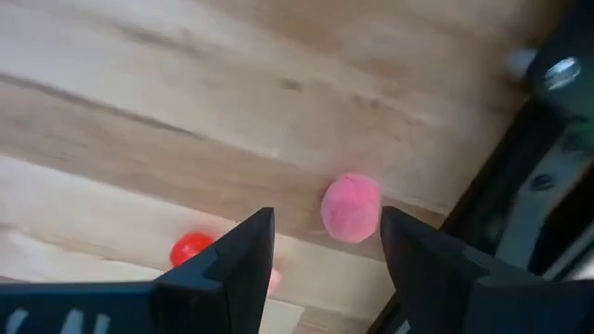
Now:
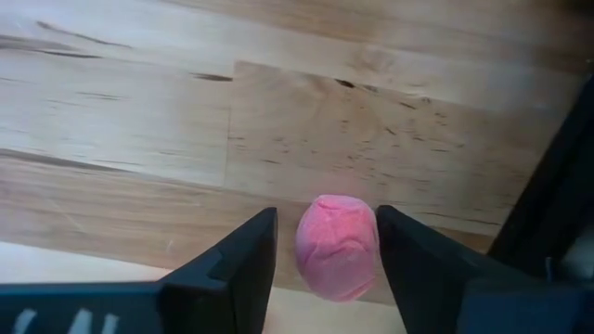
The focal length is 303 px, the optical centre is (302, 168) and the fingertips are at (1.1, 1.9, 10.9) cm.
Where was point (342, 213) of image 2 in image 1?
[358, 186]
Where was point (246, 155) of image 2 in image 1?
[300, 140]
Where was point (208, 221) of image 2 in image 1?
[259, 182]
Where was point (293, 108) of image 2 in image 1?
[339, 114]
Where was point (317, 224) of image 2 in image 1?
[341, 193]
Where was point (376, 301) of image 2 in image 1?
[371, 257]
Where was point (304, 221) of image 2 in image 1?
[331, 189]
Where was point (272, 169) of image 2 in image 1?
[316, 151]
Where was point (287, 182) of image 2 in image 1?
[323, 161]
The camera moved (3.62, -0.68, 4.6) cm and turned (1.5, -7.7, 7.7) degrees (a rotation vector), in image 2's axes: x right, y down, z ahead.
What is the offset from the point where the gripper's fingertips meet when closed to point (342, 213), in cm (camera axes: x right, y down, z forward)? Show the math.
Same point in image 1: (358, 186)
Lens distortion: small
Corrected for the turn = (358, 186) rotated by (-1.5, 7.7, -7.7) degrees = (404, 184)
Shift in x = 404 - 342 = 62 px
Pixels from centre = 404 - 302 = 102 px
Depth = (focal length * move right - pixels from centre * move ahead) / shift = (303 * 3.62 - 102 * 4.6) / 62 = (1096.86 - 469.2) / 62 = 627.66 / 62 = 10.1 cm
Right of the camera = (x - centre x) * depth / focal length = (342 - 302) * 10.1 / 303 = 1.3 cm
Down from the camera = (y - centre y) * depth / focal length = (213 - 168) * 10.1 / 303 = 1.5 cm
Offset = (right, down, depth) - fingertips = (1.3, 1.5, 10.1) - (1.1, 1.9, 10.9) = (0.2, -0.4, -0.8) cm
Is that point where the fingertips would close? yes
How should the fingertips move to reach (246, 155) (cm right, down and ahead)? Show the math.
Same point in image 1: (300, 140)
Lens distortion: small
Corrected for the turn = (300, 140) rotated by (-1.5, 7.7, -7.7) degrees = (338, 146)
Shift in x = 338 - 246 = 92 px
Pixels from centre = 338 - 302 = 36 px
Depth = (focal length * move right - pixels from centre * move ahead) / shift = (303 * 3.62 - 36 * 4.6) / 92 = (1096.86 - 165.6) / 92 = 931.26 / 92 = 10.1 cm
Right of the camera = (x - centre x) * depth / focal length = (246 - 302) * 10.1 / 303 = -1.9 cm
Down from the camera = (y - centre y) * depth / focal length = (155 - 168) * 10.1 / 303 = -0.4 cm
Offset = (right, down, depth) - fingertips = (-1.9, -0.4, 10.1) - (1.1, 1.9, 10.9) = (-3.0, -2.3, -0.8) cm
Is that point where the fingertips would close? no
